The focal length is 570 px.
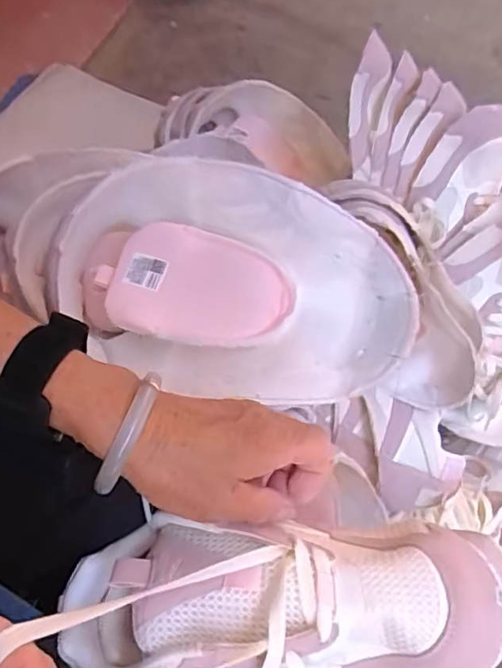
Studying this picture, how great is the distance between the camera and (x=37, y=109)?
3.504 ft

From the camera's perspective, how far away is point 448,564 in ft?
1.018

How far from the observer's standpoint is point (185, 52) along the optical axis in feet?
4.074

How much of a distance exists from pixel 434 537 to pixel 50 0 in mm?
1375

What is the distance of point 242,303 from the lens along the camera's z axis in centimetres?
37.6

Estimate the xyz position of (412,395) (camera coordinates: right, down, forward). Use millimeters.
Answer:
(154, 59, 558)

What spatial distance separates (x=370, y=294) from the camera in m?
0.366

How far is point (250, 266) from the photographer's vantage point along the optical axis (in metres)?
0.384

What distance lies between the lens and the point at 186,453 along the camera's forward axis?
275 mm

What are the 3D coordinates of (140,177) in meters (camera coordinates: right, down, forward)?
(-0.072, -0.102, 0.371)

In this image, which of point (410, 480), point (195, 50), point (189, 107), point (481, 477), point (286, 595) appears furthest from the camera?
point (195, 50)

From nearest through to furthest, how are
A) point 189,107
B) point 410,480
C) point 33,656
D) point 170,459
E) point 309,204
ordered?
point 33,656
point 170,459
point 309,204
point 410,480
point 189,107

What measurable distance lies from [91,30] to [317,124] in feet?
2.220

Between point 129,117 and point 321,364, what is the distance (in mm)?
905

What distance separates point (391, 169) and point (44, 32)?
93.5cm

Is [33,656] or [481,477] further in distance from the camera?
[481,477]

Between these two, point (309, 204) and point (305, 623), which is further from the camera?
point (309, 204)

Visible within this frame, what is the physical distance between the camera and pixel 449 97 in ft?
1.962

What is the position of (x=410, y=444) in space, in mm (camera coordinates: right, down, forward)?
(148, 103, 542)

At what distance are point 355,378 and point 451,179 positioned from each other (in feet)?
1.092

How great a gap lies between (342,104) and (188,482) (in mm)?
1013

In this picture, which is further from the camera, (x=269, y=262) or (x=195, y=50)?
(x=195, y=50)

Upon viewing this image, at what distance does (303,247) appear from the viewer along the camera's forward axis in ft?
1.227
